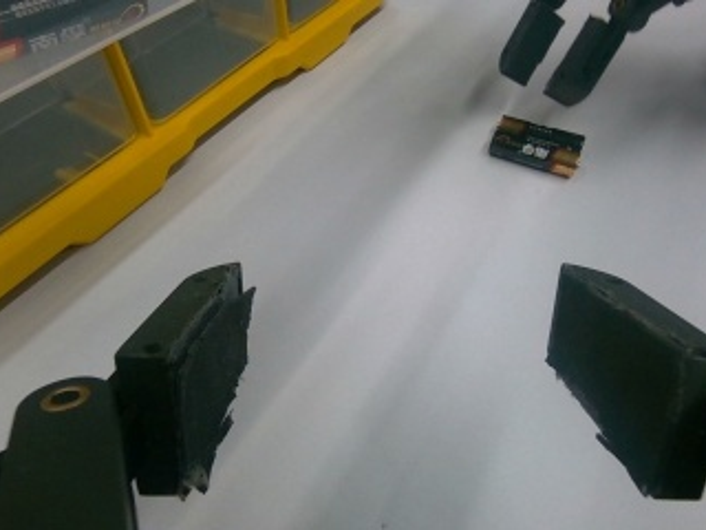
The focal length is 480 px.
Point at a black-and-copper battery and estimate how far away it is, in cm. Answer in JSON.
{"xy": [543, 149], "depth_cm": 27.0}
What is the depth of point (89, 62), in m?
0.209
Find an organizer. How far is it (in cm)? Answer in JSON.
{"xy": [18, 184], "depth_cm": 20.6}
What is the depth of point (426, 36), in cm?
37.4
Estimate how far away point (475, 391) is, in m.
0.191
